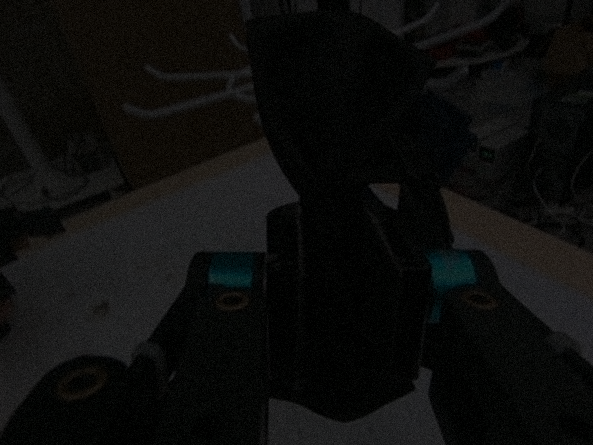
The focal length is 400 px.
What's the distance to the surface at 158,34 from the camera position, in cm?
168.1
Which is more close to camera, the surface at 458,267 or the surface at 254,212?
surface at 458,267
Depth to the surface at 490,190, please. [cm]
157.5
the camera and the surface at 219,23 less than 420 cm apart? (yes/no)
Yes
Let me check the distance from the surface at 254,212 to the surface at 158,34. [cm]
151.4
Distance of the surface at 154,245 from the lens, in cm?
47.3
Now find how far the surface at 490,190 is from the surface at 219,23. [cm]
136.4
